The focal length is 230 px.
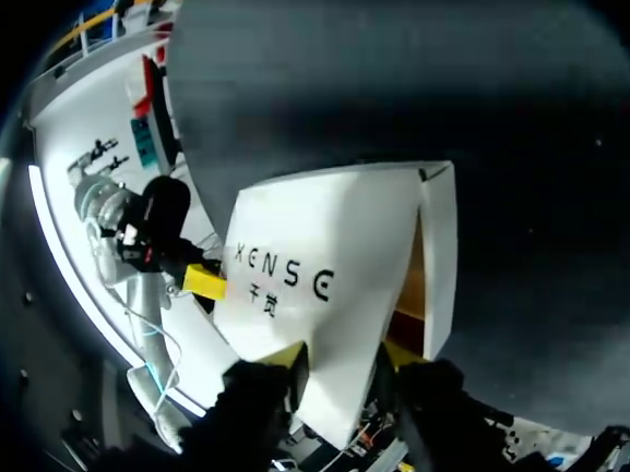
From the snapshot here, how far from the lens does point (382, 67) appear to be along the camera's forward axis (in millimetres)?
102

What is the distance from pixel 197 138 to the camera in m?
0.41

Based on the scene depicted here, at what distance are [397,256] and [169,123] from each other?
134.4 cm

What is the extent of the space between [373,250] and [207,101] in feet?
1.18

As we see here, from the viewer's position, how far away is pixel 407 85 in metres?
0.10

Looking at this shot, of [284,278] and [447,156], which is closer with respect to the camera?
[447,156]

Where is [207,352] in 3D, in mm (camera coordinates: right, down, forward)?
(-1796, 1829, 3073)

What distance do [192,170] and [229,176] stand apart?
29.9cm

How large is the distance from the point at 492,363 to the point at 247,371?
0.641ft

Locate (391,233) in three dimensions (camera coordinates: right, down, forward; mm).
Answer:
(31, -1, 90)

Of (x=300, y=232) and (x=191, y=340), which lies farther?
(x=191, y=340)

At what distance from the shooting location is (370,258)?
9.6 cm

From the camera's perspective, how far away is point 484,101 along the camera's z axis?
72mm

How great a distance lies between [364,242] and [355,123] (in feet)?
0.29

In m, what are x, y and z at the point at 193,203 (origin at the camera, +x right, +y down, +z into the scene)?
(-1.461, -0.415, 2.460)

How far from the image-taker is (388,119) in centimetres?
11.9

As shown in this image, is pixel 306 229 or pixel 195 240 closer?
pixel 306 229

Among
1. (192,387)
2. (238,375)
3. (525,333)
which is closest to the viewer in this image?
(238,375)

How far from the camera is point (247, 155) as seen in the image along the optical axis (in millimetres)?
272

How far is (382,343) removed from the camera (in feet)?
0.29

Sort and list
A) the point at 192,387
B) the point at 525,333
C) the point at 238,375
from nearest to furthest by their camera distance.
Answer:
the point at 238,375, the point at 525,333, the point at 192,387

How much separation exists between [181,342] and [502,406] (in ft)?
12.36

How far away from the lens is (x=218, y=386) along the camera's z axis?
3080 mm
